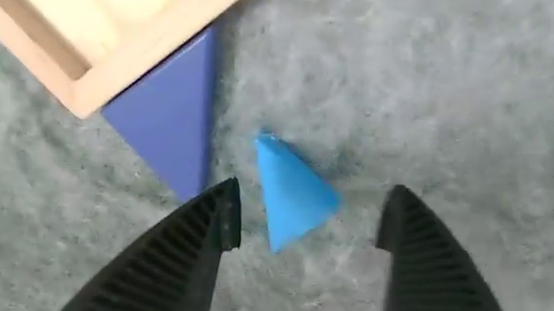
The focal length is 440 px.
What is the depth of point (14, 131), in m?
0.16
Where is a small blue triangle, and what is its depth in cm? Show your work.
Position in the image: (300, 200)
Edge pixels: (262, 193), (327, 183)
Span in pixels = √((327 − 262)² + (193 − 183)²) = 66 px
Physical span ≈ 2.1 cm
Distance from the camera = focal length × physical span ÷ span in pixels = 440 × 2.1 ÷ 66 = 14.0 cm
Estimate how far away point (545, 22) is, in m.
0.12
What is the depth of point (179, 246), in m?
0.10
